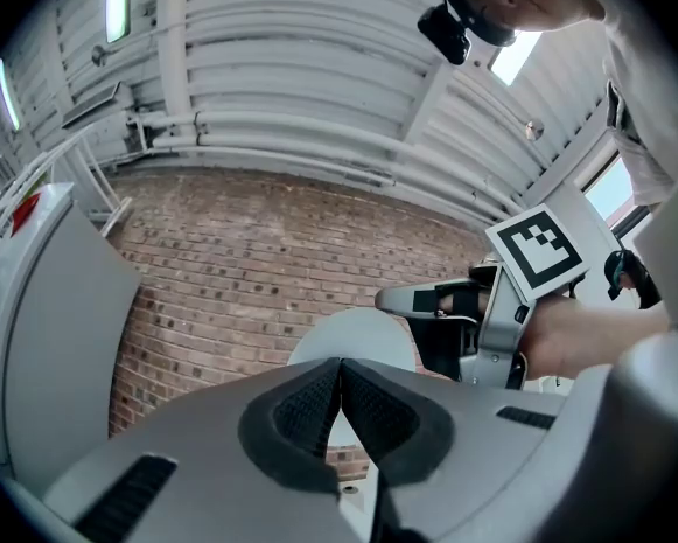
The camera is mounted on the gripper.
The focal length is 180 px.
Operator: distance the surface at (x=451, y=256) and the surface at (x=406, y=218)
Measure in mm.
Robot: about 469mm
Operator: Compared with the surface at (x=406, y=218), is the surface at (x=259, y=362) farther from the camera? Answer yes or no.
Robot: no
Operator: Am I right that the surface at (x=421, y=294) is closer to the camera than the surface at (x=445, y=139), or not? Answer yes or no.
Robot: yes
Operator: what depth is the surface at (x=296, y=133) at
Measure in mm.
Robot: about 1102mm
